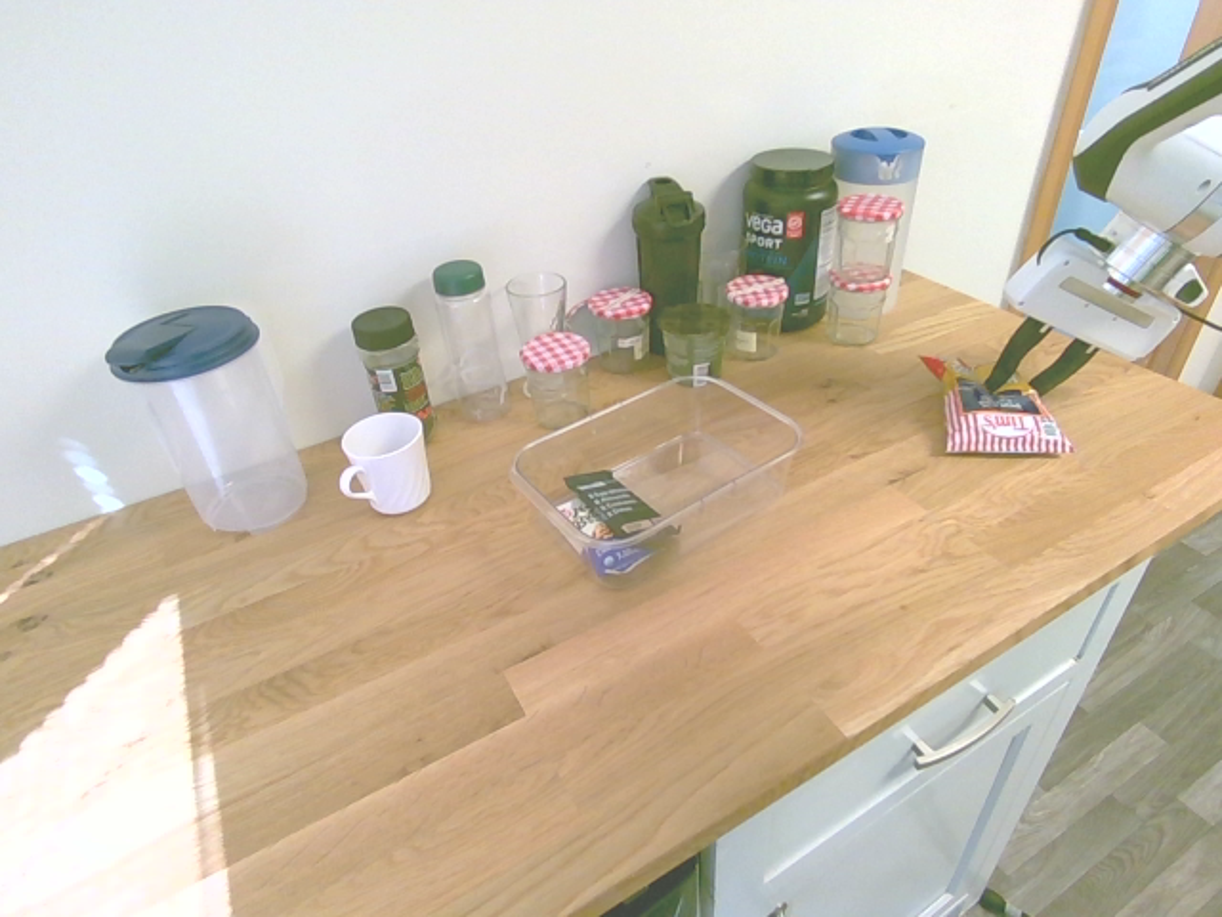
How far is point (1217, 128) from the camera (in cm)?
62.9
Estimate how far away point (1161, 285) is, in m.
0.761
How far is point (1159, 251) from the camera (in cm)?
74.0
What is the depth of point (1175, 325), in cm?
81.7
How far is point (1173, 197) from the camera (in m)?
0.650
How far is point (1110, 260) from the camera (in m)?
0.768
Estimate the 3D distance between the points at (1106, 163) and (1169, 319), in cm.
25.6
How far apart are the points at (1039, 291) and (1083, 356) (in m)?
0.124
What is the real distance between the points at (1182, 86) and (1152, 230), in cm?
21.0
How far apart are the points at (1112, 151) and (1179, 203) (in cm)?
7.3
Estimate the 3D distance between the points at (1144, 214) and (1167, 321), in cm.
19.7
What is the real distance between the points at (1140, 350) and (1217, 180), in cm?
25.3
